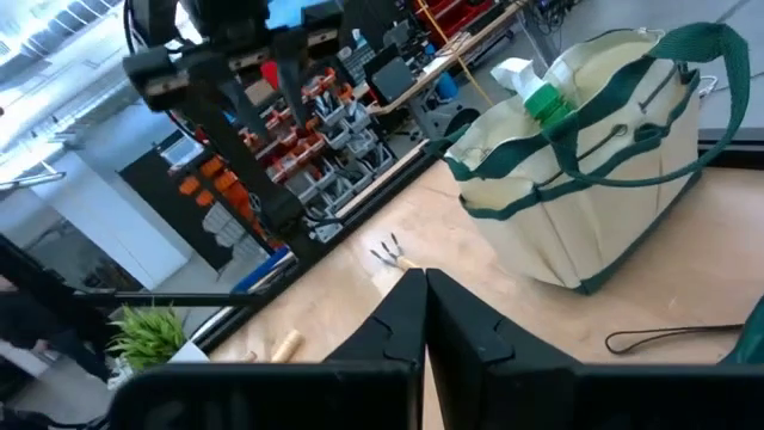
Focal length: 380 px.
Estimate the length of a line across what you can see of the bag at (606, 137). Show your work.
Physical span ~ 18.0 cm
Opposite edges: (522, 59), (675, 200)
Apparent span = sqrt((675 - 522)**2 + (200 - 59)**2) = 208 px
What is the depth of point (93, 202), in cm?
432.0
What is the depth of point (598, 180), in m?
0.27
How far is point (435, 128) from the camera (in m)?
2.79
